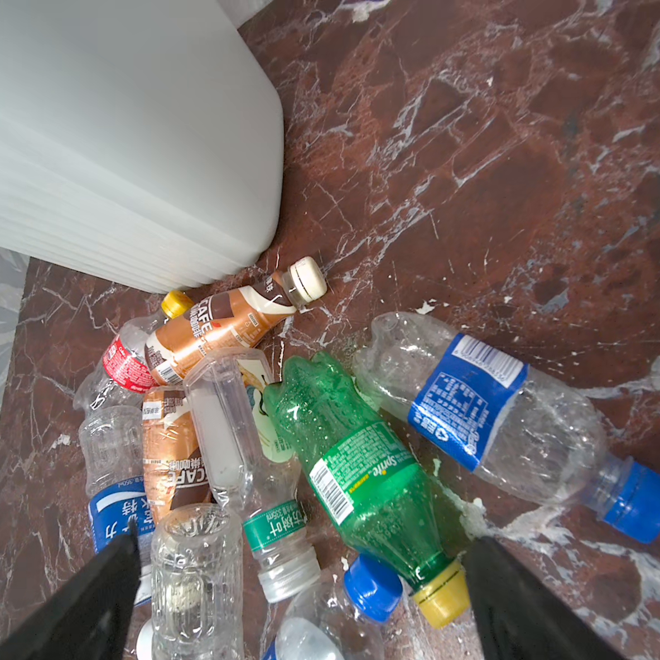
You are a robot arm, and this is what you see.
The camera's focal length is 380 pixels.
> Scanning the image like a line of English text, which would you come to first, the blue cap seen at <373, 584> or the blue-capped bottle seen at <496, 412>?
the blue cap
> If the camera image were mistakenly flipped horizontally, would the yellow cap seen at <443, 601> appear to the right or left of the gripper?
left
> If you slide a card upward over the picture from the bottom, which of the blue label seen at <477, 377> or the green bottle seen at <369, 482> disappears later?
the blue label
> To centre the blue label seen at <477, 377>, which direction would be counterproductive to pan, left or right?
left
> In the camera image, which way should you move to go from the blue label seen at <477, 377> toward the green bottle seen at <369, 482>, right or left?
left
> If someone pokes the right side of the green bottle seen at <369, 482> from the camera's perspective, does it slide closer or farther with respect to the blue-capped bottle seen at <496, 412>?
farther
